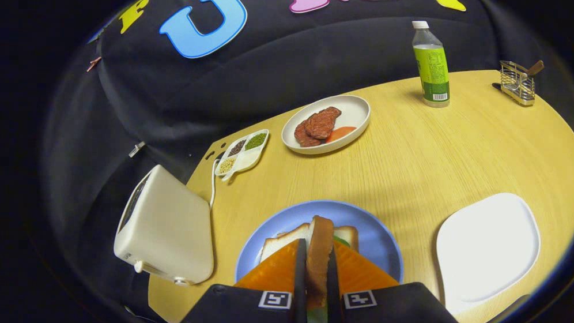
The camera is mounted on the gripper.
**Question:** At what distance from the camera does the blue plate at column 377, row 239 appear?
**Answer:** 17.2cm

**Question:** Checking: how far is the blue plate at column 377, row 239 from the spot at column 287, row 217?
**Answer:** 12.2cm

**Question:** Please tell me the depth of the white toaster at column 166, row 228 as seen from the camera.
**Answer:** 23.1cm

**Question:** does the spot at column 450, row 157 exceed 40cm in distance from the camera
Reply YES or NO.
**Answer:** NO

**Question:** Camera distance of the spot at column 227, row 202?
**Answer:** 38.5cm

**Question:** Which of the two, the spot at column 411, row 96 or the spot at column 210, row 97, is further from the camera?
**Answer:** the spot at column 210, row 97

